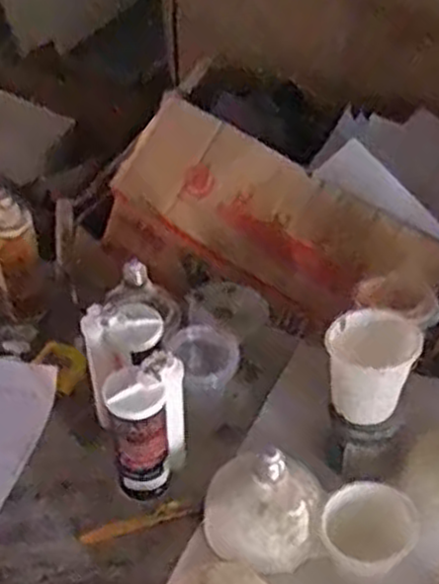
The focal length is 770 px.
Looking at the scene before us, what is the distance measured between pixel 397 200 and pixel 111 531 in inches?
19.17

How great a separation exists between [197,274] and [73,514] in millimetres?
397

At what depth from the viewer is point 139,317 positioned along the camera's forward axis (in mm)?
726

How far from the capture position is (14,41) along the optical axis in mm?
2392

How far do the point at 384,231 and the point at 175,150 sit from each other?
0.872ft

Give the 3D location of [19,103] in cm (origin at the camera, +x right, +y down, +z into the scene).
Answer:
(-41.9, -38.2, 165.0)

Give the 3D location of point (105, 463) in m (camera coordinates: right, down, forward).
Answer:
(-0.116, 0.174, 0.755)

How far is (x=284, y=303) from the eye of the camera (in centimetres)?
97.7

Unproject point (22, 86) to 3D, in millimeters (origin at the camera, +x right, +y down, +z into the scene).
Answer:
(-548, -552, 2198)

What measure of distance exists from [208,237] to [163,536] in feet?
1.368

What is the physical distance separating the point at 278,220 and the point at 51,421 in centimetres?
37.3

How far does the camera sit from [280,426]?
805 mm

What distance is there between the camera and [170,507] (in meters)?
0.724

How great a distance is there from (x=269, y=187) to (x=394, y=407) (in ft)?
1.184

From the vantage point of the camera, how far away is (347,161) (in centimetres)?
92.7

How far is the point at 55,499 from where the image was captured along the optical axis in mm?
733

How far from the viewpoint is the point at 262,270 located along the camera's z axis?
98.0 centimetres

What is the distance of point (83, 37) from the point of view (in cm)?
227.1
